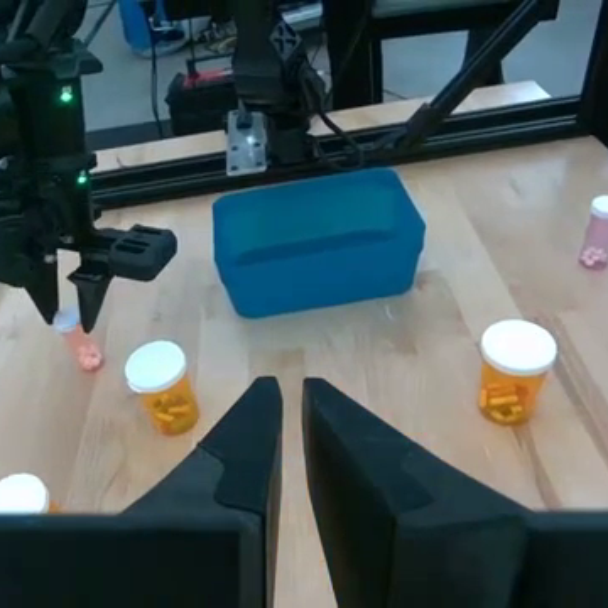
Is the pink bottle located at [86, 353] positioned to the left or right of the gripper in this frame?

left

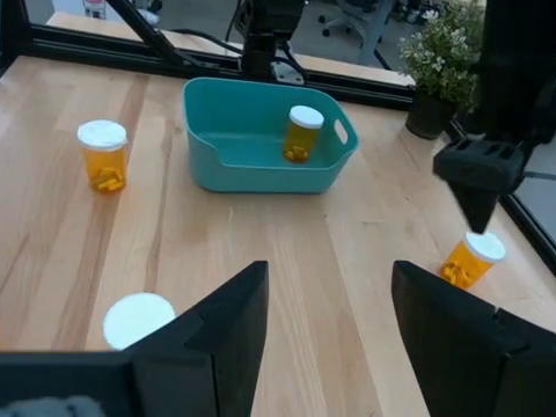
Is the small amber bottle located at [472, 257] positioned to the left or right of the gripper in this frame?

right

